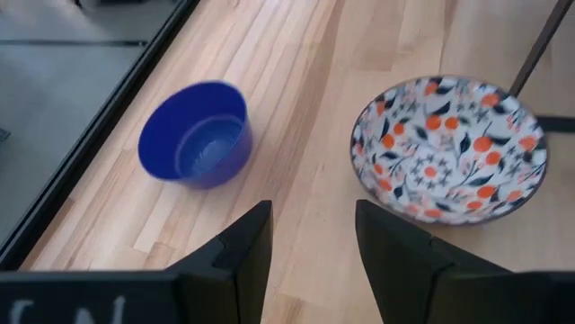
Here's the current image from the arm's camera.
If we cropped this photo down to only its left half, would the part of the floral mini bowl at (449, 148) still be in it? no
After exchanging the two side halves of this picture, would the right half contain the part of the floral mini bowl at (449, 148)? no
